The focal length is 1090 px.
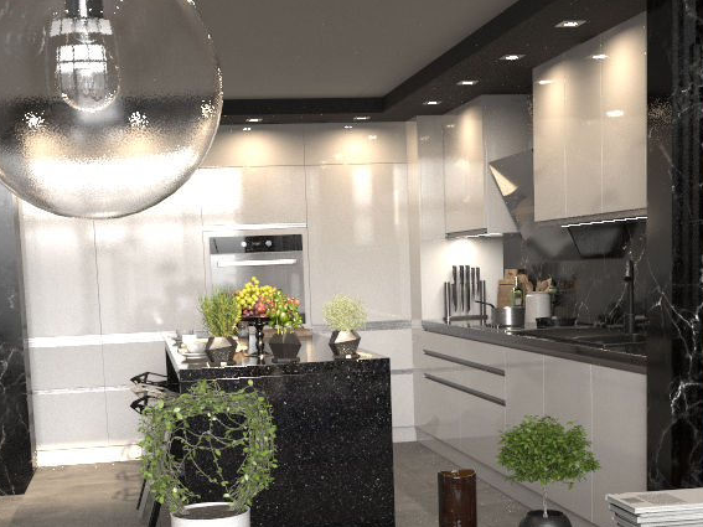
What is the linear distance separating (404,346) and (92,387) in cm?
225

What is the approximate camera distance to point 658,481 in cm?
414

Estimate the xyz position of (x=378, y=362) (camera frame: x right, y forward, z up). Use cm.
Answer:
(12, 464, -43)

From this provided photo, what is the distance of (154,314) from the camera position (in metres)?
7.56

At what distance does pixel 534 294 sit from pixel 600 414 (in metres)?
2.11

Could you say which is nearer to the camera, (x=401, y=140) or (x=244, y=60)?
(x=244, y=60)

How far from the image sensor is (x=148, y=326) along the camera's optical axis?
7.55 meters

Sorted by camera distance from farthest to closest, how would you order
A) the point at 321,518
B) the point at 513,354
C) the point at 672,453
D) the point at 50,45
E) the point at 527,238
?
the point at 527,238 > the point at 513,354 > the point at 321,518 > the point at 672,453 > the point at 50,45

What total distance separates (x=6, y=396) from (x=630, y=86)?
4.41 meters

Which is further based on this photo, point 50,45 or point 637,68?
point 637,68

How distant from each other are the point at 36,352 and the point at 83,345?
1.06 ft

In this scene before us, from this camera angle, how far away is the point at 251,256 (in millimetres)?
7690

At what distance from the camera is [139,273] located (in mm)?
7546

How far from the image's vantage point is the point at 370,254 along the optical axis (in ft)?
25.8

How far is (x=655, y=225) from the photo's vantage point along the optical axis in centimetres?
417

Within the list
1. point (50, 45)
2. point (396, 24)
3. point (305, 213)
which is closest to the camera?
point (50, 45)

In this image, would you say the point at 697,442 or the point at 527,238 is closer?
the point at 697,442

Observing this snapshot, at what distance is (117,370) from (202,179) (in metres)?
1.45

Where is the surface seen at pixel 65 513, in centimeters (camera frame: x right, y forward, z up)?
(-159, 587, -139)

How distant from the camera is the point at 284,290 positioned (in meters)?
7.73

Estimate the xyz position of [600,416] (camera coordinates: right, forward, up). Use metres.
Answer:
(1.09, 4.71, -0.67)

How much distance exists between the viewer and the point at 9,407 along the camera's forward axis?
277 inches

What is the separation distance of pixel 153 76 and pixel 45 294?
6.80 metres
